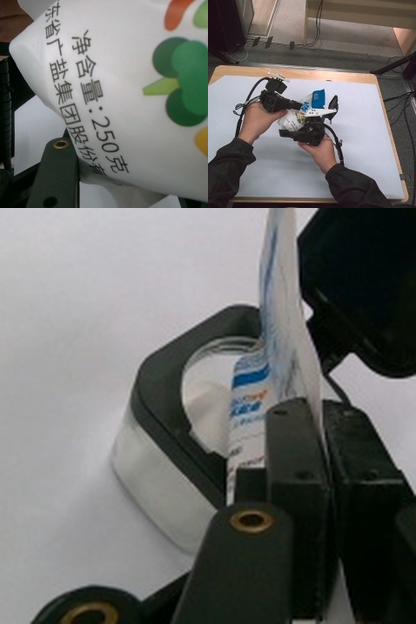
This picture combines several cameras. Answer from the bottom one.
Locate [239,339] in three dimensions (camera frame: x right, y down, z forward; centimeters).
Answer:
(1.3, -3.1, 20.8)

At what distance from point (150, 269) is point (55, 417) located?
0.374 ft

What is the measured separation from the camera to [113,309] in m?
0.29

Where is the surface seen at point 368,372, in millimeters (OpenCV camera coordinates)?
(107, -29, 329)

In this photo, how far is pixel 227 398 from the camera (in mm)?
203

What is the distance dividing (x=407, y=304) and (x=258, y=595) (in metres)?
0.16

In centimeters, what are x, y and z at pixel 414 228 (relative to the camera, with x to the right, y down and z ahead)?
(7.3, -6.7, 17.5)

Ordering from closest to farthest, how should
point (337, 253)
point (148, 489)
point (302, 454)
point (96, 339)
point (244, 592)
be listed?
point (244, 592) < point (302, 454) < point (337, 253) < point (148, 489) < point (96, 339)

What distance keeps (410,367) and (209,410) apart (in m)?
0.08

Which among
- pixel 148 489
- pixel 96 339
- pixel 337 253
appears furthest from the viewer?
pixel 96 339

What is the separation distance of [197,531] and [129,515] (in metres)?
0.04

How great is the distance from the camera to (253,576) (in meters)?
0.06

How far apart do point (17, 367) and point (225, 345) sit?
0.12m

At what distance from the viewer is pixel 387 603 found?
0.08 meters

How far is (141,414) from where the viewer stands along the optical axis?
0.18m

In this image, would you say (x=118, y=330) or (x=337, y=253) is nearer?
(x=337, y=253)

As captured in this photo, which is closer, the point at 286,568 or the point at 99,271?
the point at 286,568

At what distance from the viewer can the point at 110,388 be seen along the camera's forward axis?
27.1 centimetres

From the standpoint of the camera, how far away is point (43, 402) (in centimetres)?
25.7

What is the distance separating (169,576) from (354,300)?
0.484 feet

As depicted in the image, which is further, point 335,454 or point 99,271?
point 99,271

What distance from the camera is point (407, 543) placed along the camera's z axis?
0.215ft

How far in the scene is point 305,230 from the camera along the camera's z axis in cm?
20.4
